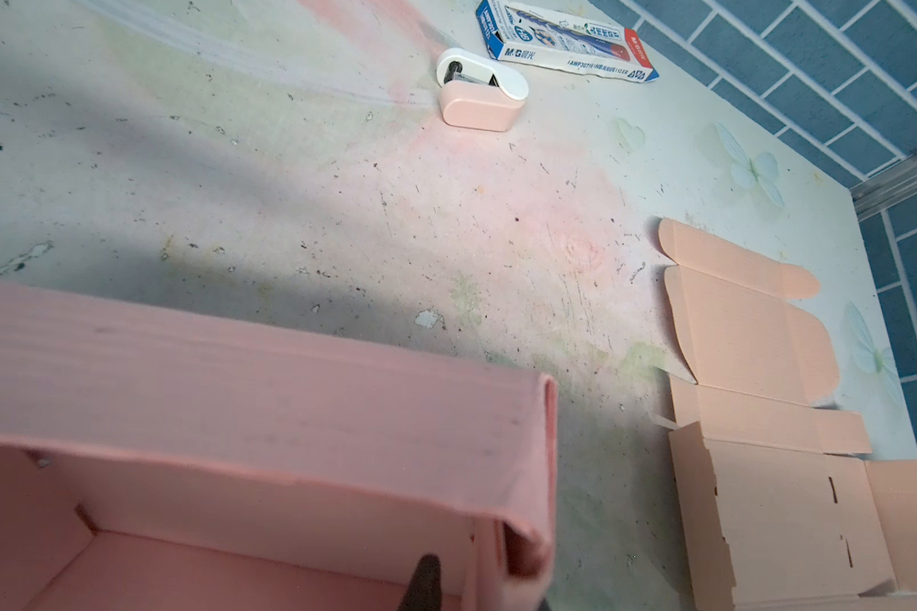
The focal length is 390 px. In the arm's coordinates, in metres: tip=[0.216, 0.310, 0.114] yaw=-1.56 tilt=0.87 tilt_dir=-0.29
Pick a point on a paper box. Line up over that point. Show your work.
Paper box: at (817, 531)
Spot straight below the gripper: (389, 539)
Offset right in the picture ≈ 0.343 m
Offset up in the picture ≈ -0.005 m (as if seen from straight overhead; perspective puts the point's pixel above the landing spot)
Picture right, in the arm's axes = (cos(yaw), sin(yaw)) = (cos(-1.56), sin(-1.56)) = (0.011, -1.000)
Picture up, in the arm's axes = (-sin(yaw), cos(yaw)) = (1.000, 0.011)
Move = offset right × picture right + offset up × picture up = 0.343 × (0.011, -1.000) + (-0.005) × (1.000, 0.011) = (-0.001, -0.343) m
Target = tip + move = (0.216, 0.310) + (-0.001, -0.343) = (0.215, -0.033) m
Length of the move = √((-0.001)² + (-0.343)²) = 0.343 m
Lined up to begin with (within 0.02 m)? 0.343 ≥ 0.02, so no
